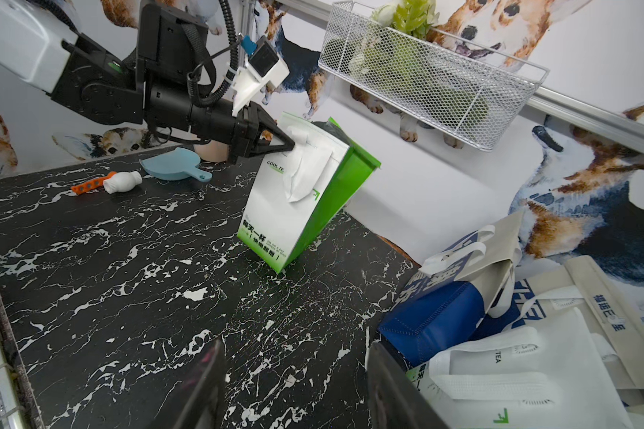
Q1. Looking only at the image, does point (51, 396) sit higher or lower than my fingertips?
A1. Lower

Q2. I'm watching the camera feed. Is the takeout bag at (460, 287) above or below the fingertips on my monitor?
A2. Above

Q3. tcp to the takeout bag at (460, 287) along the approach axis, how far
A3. Roughly 218 mm

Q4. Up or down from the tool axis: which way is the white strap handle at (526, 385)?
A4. Down

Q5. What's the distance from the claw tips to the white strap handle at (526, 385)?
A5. Roughly 290 mm

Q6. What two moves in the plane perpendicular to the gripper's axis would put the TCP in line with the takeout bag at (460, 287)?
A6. 236 mm right, 160 mm down

